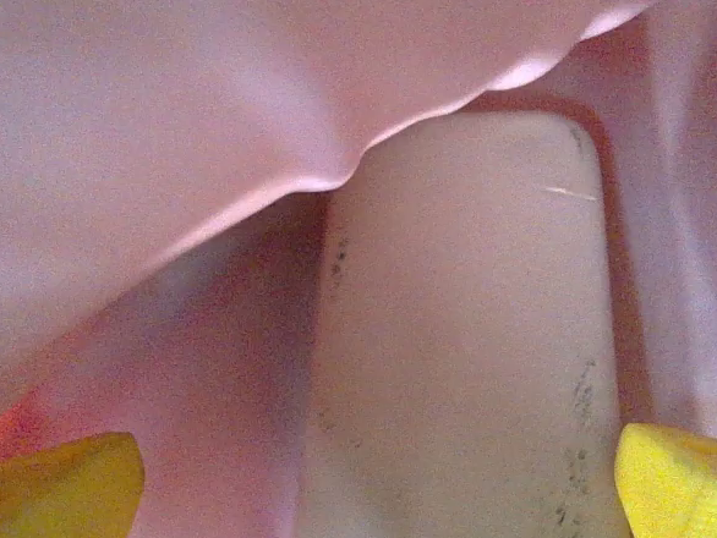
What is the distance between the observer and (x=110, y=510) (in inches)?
3.30

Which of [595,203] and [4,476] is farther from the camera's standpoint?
[595,203]

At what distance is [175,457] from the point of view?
0.120 m

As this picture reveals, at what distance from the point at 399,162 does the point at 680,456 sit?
84 mm

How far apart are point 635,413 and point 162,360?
0.118 m

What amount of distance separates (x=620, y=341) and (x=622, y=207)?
0.036 m

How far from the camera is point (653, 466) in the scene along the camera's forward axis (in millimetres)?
80

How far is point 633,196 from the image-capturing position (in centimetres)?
12.6

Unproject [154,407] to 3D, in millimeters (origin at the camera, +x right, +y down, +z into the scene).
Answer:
(-53, 36, 124)

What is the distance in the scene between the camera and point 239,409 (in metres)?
0.123

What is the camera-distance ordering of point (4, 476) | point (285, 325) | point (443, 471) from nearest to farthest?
point (4, 476)
point (443, 471)
point (285, 325)

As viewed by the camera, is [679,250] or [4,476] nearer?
[4,476]

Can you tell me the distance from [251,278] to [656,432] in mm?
99

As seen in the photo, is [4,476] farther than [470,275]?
No

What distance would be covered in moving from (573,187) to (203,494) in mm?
118

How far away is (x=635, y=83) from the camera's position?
5.30 inches

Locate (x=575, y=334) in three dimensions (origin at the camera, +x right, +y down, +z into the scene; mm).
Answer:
(48, 14, 105)

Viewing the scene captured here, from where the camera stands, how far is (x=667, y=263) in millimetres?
120

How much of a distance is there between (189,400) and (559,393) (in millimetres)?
90

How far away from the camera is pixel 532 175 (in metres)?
0.118

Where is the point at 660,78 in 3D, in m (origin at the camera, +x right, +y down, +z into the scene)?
(0.084, -0.053, 0.134)

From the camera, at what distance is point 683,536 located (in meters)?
0.073

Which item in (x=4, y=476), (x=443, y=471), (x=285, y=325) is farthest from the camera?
(x=285, y=325)
